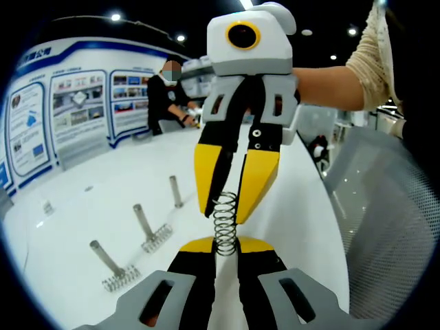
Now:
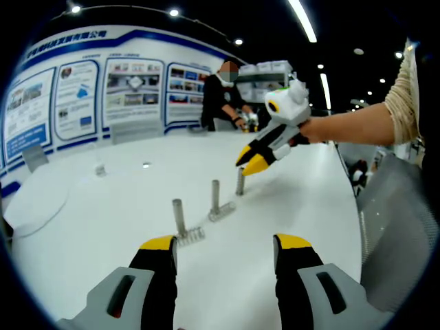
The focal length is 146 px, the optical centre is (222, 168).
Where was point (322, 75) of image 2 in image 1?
hidden
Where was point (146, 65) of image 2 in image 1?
[88, 78]
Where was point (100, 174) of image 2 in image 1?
[48, 212]
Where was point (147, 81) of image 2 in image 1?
[91, 94]
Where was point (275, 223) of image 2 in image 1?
hidden
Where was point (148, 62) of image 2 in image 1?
[91, 74]
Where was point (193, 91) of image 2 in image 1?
[137, 97]
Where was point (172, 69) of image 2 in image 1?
[115, 77]
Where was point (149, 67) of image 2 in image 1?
[92, 79]
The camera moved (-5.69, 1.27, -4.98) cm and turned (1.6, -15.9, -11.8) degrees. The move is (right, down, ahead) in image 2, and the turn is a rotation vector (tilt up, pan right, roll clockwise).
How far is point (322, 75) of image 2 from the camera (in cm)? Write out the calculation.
Same point in image 1: hidden, so can't triangulate
Estimated depth ≈ 275.3 cm
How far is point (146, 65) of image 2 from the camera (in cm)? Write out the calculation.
Same point in image 1: (88, 78)
Lens distortion: too large to triangulate
Estimated depth ≈ 155.0 cm
